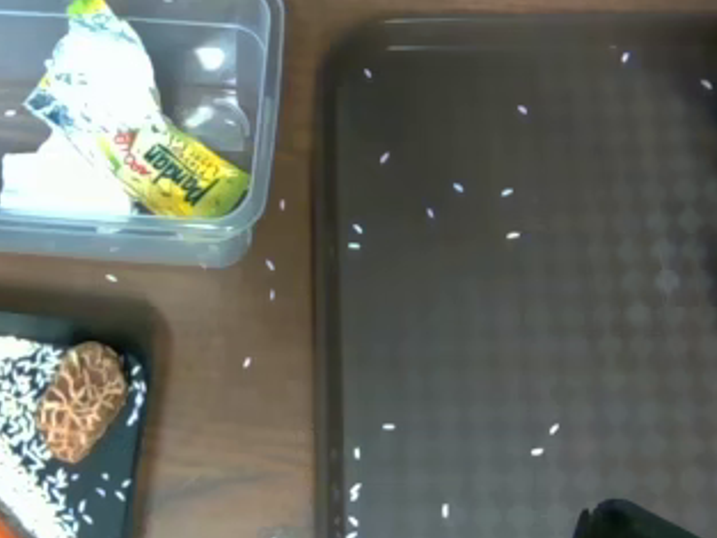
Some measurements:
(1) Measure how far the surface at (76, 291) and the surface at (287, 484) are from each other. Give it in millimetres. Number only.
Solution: 159
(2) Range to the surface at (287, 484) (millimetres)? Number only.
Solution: 391
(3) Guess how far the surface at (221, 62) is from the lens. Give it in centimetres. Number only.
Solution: 42.4
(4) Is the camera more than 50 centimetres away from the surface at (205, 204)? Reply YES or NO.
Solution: NO
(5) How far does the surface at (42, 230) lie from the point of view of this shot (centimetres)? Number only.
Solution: 36.2
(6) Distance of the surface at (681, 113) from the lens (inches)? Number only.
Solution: 18.5
